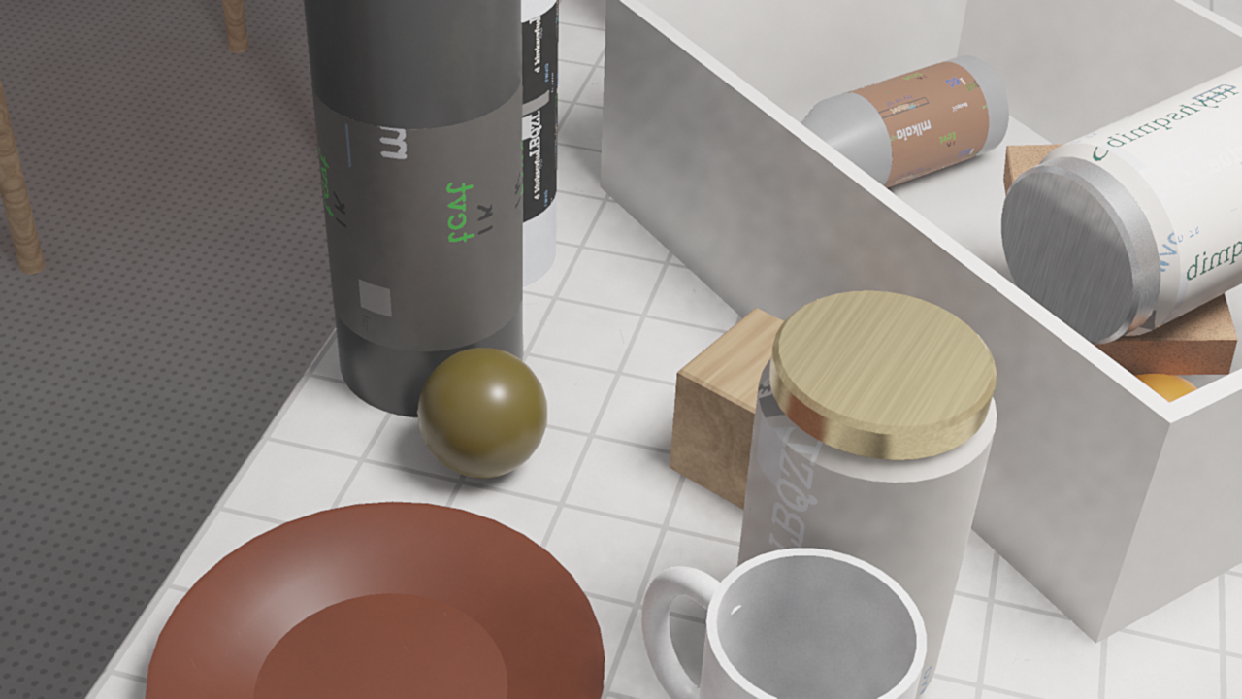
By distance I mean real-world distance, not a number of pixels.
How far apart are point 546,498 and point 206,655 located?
6.42 inches

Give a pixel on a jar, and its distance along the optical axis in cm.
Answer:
(1134,216), 61.9 cm

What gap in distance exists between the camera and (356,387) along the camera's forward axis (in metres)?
0.75

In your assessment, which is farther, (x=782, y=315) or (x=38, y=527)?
(x=38, y=527)

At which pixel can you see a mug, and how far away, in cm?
(791, 630), 56.6 cm

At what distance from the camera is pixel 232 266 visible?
184.8cm

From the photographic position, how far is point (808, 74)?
0.92 metres

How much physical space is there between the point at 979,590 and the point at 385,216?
0.961ft

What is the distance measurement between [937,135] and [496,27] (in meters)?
0.32

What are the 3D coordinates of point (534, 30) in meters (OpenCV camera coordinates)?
(-0.040, -0.145, 0.732)

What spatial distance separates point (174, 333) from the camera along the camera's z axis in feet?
5.74

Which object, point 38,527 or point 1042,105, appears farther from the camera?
point 38,527

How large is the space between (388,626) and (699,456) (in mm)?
155

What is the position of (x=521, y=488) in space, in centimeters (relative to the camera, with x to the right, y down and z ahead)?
(-4.4, 6.1, 70.7)

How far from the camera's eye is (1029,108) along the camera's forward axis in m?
0.95

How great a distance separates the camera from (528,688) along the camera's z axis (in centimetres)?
61.2

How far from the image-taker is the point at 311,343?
1.75 meters

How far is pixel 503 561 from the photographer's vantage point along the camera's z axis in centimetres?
65.3

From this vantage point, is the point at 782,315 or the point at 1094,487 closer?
the point at 1094,487
